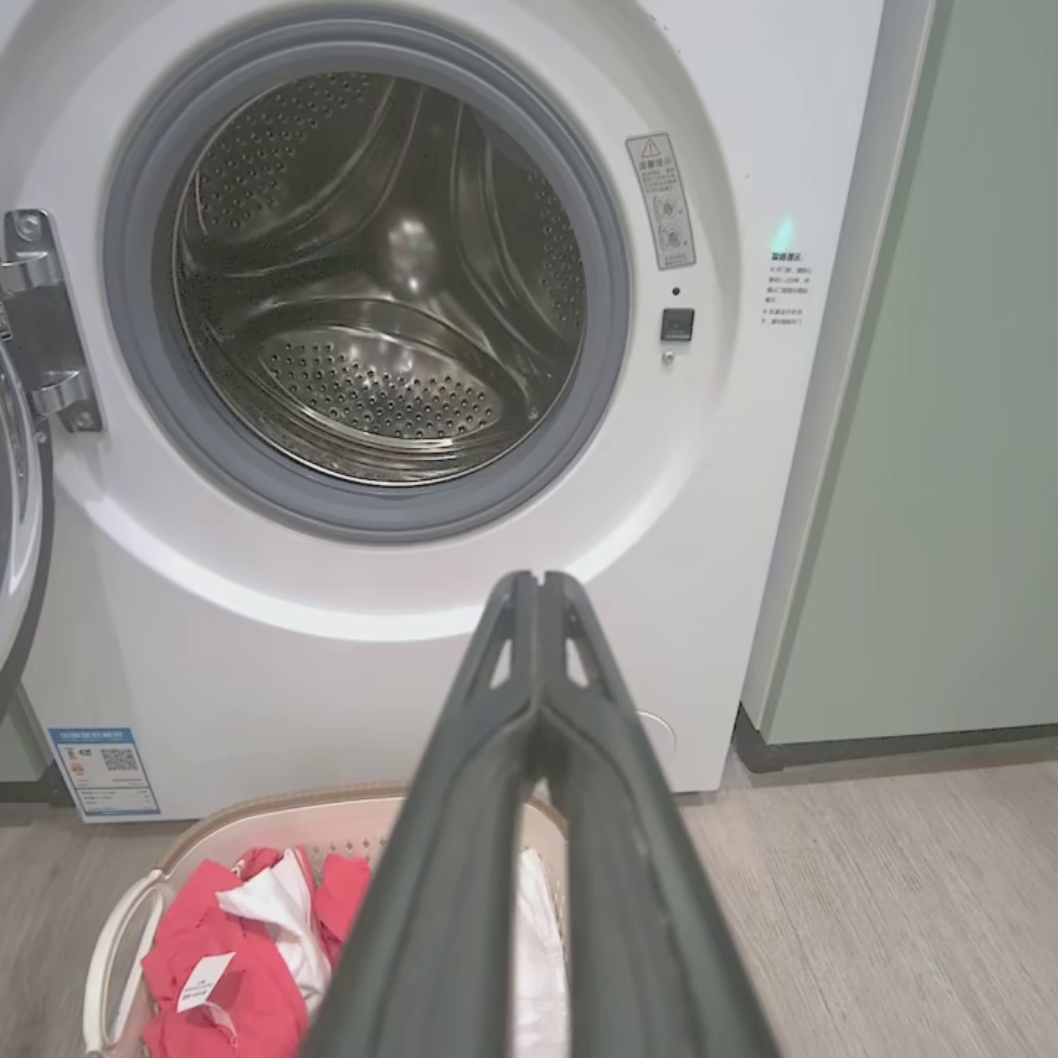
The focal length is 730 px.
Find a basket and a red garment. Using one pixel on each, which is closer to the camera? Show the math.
Basket: pixel (338, 820), depth ≈ 55.4 cm
Red garment: pixel (260, 1001), depth ≈ 41.6 cm
Depths: 41.6 < 55.4
Answer: red garment
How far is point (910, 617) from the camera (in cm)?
64.3
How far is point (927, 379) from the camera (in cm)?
53.4
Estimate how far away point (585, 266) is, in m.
0.480
